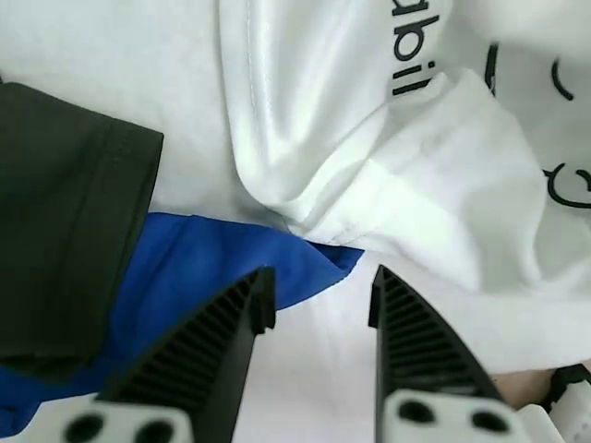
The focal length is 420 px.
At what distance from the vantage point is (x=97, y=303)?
0.464ft

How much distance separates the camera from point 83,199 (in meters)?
0.139

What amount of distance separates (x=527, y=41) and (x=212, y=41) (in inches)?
4.26

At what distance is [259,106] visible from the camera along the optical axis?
0.153 m

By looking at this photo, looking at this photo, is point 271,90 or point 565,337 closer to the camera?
point 271,90

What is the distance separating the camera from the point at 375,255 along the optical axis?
0.181 m

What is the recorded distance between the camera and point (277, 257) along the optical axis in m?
0.151

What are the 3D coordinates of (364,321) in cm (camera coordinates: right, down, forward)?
(3.6, 4.9, 19.7)

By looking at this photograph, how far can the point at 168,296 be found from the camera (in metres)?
0.151

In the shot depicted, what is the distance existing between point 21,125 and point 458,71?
147 mm

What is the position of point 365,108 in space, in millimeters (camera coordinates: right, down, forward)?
(29, -40, 154)

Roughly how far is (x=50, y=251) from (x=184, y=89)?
0.231 ft

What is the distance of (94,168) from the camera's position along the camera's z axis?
5.56 inches

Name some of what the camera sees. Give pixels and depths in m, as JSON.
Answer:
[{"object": "blue shirt", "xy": [186, 268], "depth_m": 0.152}, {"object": "black shirt", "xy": [55, 212], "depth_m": 0.137}]

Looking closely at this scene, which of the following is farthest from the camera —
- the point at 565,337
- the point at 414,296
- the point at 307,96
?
the point at 565,337

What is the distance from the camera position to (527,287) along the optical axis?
0.193 metres

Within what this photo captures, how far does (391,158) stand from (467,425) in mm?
106

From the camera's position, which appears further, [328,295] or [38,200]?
[328,295]
